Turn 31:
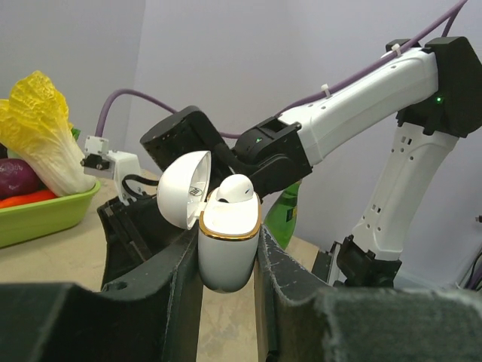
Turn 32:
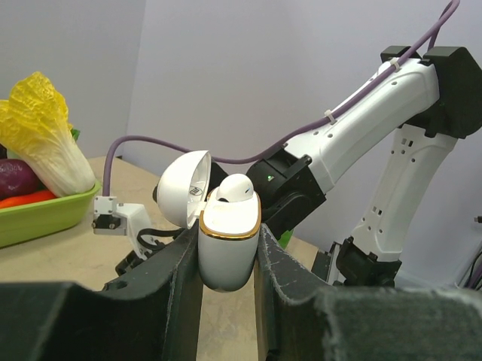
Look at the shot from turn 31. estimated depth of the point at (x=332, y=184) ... 75cm
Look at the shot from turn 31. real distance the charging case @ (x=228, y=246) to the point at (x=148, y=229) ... 24cm
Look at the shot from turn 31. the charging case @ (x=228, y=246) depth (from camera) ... 10cm
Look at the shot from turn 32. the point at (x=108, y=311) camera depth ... 4cm
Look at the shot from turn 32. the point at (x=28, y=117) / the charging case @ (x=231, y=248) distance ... 47cm
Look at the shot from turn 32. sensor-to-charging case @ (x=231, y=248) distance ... 10cm
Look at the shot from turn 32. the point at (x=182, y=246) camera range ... 11cm
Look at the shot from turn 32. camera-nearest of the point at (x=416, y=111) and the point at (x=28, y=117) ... the point at (x=416, y=111)
